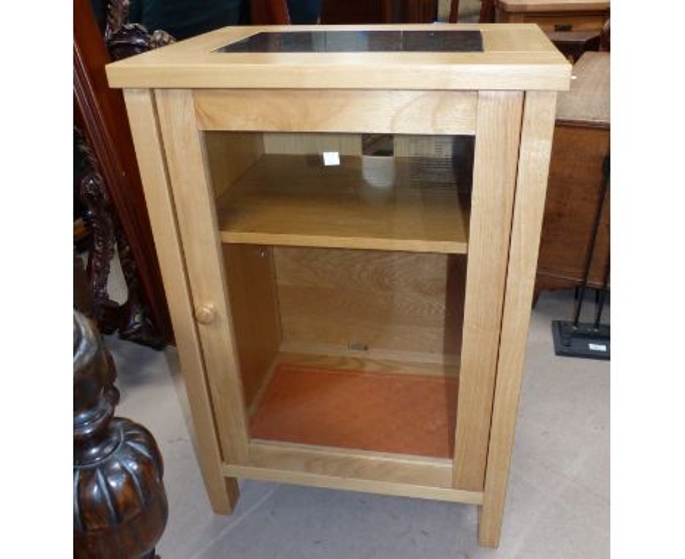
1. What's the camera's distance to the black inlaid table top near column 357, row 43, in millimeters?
1200
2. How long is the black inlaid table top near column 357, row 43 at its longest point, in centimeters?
35.0
